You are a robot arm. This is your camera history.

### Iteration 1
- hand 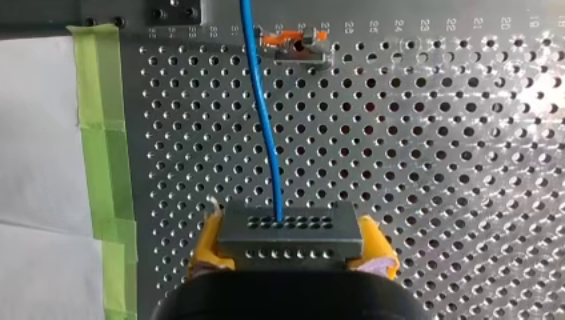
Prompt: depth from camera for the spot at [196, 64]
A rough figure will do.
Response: Approx. 15 inches.


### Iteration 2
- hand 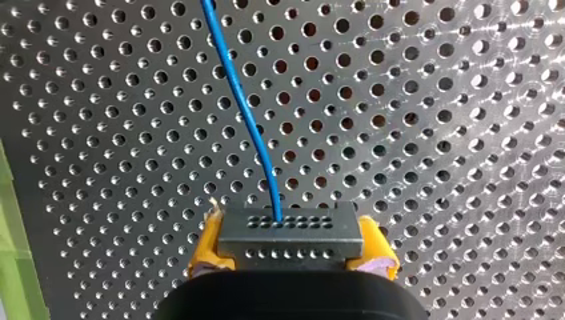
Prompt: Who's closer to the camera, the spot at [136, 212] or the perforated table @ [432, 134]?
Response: The perforated table @ [432, 134].

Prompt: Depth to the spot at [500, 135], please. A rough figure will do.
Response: Approx. 10 inches.

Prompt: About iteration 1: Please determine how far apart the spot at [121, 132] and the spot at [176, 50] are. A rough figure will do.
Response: Approx. 4 inches.

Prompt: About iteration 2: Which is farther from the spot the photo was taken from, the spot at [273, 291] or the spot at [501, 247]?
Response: The spot at [501, 247].

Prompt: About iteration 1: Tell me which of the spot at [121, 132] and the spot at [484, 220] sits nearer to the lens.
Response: The spot at [484, 220].

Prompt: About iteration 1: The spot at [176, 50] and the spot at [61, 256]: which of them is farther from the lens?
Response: The spot at [61, 256].

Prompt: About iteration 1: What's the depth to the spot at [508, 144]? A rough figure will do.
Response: Approx. 13 inches.

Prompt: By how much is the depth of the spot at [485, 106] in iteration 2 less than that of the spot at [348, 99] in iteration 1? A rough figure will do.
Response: 4 inches.

